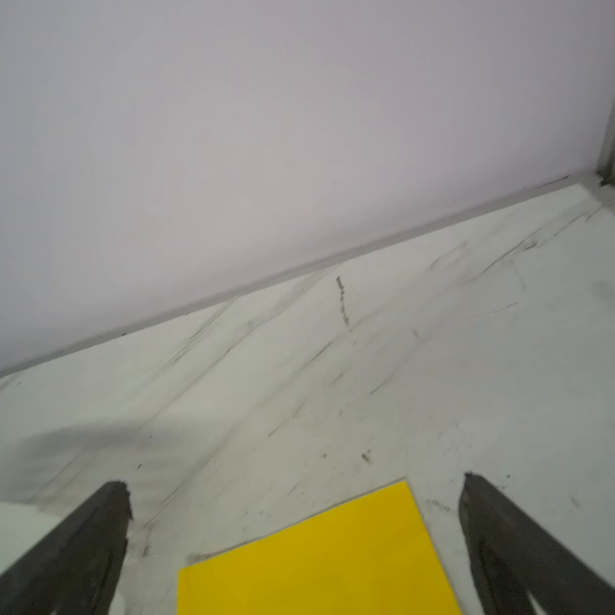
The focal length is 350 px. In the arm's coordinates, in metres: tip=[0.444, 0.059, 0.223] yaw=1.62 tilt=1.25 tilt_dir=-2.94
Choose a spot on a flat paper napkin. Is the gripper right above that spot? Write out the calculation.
Flat paper napkin: at (325, 554)
Where the gripper would land: (410, 579)
Error right in the image ≈ -0.058 m
Error up in the image ≈ 0.017 m
Image right, in the arm's axes = (cos(yaw), sin(yaw)) = (cos(1.62), sin(1.62)) = (-0.049, 0.999)
Image up, in the arm's axes = (-sin(yaw), cos(yaw)) = (-0.999, -0.049)
Move = error right × image right + error up × image up = -0.058 × (-0.049, 0.999) + 0.017 × (-0.999, -0.049) = (-0.014, -0.059) m
Target = tip + move = (0.444, 0.059) + (-0.014, -0.059) = (0.430, 0.000) m
Distance to move = √((-0.014)² + (-0.059)²) = 0.061 m
Lined up (within 0.02 m)? 0.061 ≥ 0.02, so no
